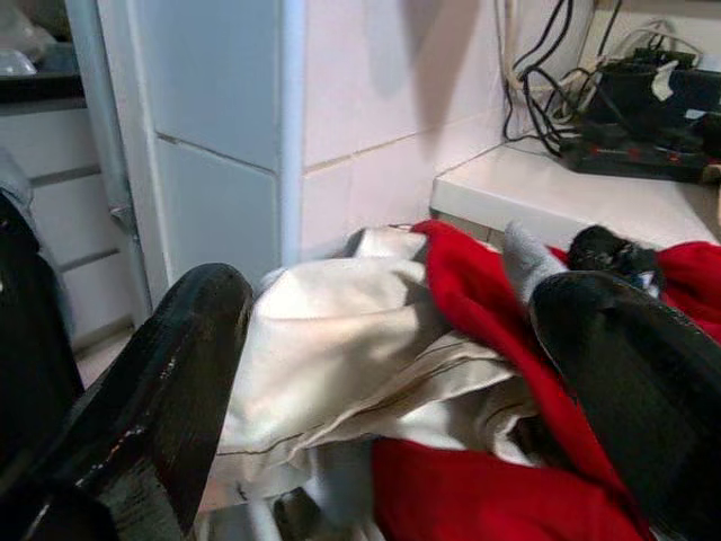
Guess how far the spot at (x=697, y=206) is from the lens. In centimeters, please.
50.2 cm
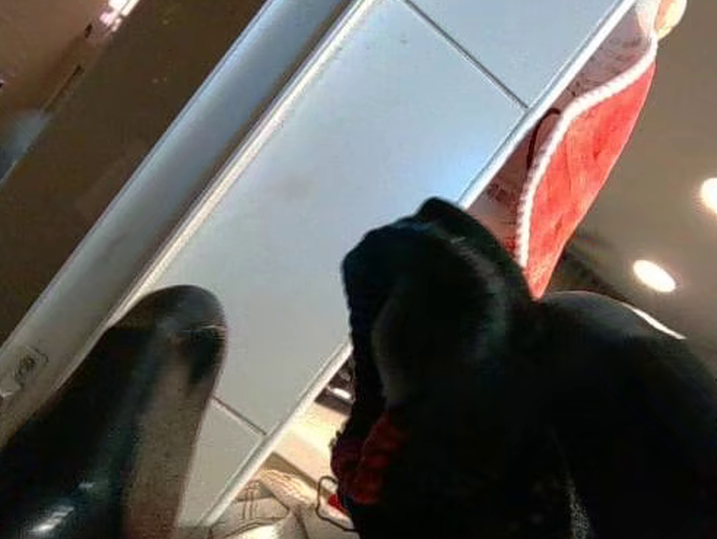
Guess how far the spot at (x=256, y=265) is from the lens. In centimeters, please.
37.5 cm
